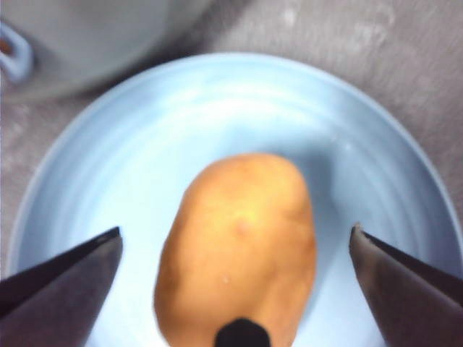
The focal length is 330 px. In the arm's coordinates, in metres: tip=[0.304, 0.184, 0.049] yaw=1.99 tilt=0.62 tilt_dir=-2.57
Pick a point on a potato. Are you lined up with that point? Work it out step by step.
Potato: pixel (242, 239)
Going straight down, the gripper lands at: (237, 235)
Error right in the picture ≈ 0.004 m
Error up in the picture ≈ -0.003 m
Picture right, in the arm's axes = (cos(yaw), sin(yaw)) = (cos(1.99), sin(1.99)) = (-0.407, 0.913)
Picture up, in the arm's axes = (-sin(yaw), cos(yaw)) = (-0.913, -0.407)
Move = error right × picture right + error up × picture up = 0.004 × (-0.407, 0.913) + (-0.003) × (-0.913, -0.407) = (0.001, 0.005) m
Target = tip + move = (0.304, 0.184) + (0.001, 0.005) = (0.305, 0.189) m
Distance to move = √(0.001² + 0.005²) = 0.005 m
Lined up (within 0.02 m)? 0.005 < 0.02, so yes
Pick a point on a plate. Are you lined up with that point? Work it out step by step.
Plate: pixel (218, 108)
Going straight down, the gripper lands at: (237, 235)
Error right in the picture ≈ -0.013 m
Error up in the picture ≈ 0.066 m
Picture right, in the arm's axes = (cos(yaw), sin(yaw)) = (cos(1.99), sin(1.99)) = (-0.407, 0.913)
Picture up, in the arm's axes = (-sin(yaw), cos(yaw)) = (-0.913, -0.407)
Move = error right × picture right + error up × picture up = -0.013 × (-0.407, 0.913) + 0.066 × (-0.913, -0.407) = (-0.055, -0.039) m
Target = tip + move = (0.304, 0.184) + (-0.055, -0.039) = (0.249, 0.145) m
Distance to move = √((-0.055)² + (-0.039)²) = 0.067 m
Lined up (within 0.02 m)? 0.067 ≥ 0.02, so no
